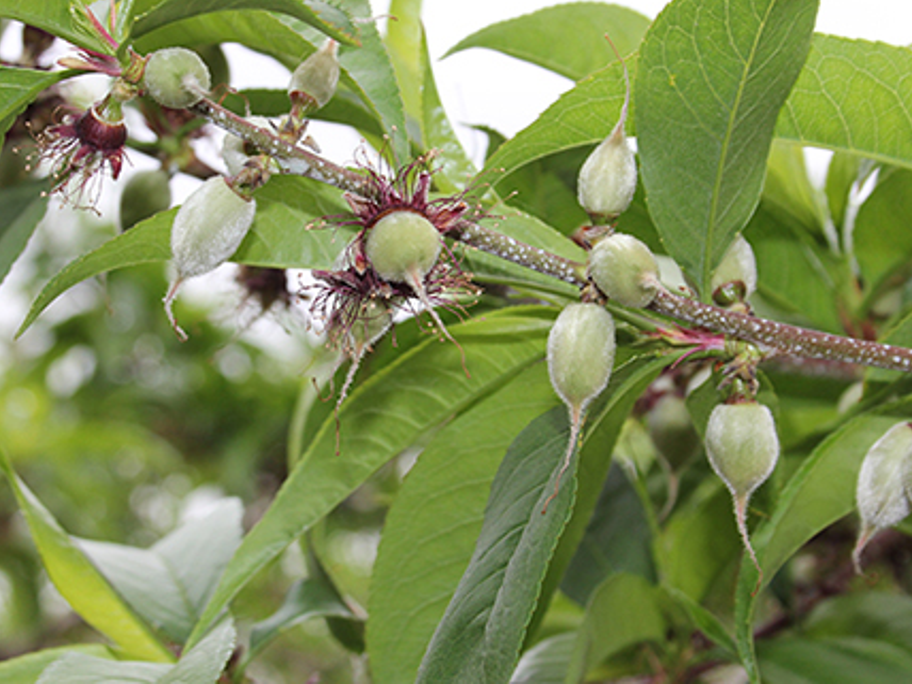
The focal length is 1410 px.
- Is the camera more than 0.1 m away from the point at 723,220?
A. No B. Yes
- B
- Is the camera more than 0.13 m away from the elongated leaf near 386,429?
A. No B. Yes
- B
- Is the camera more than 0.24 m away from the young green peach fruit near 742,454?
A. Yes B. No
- B
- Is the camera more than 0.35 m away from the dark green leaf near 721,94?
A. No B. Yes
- A
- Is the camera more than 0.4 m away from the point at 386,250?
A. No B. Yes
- A
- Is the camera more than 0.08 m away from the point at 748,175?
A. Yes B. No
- A
